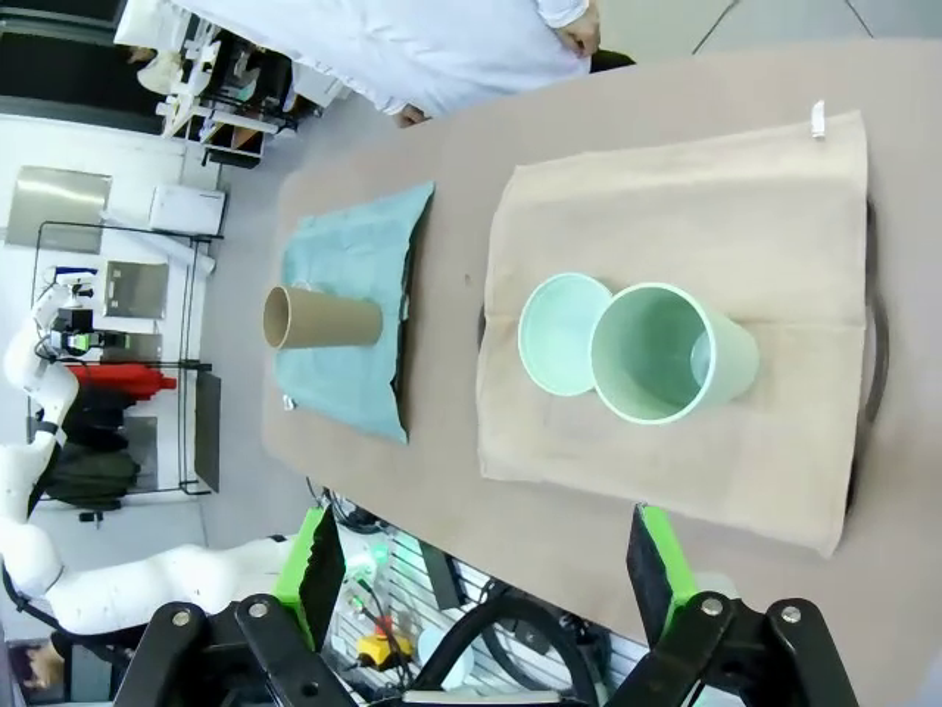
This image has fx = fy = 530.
the tan cup at column 302, row 317 longest visible dimension:
0.17 m
width across the tan cup at column 302, row 317:
0.07 m
range the tall mint-green cup at column 668, row 357 to the tan cup at column 302, row 317:
0.45 m
lens-to-tan cup at column 302, row 317 distance:
0.66 m
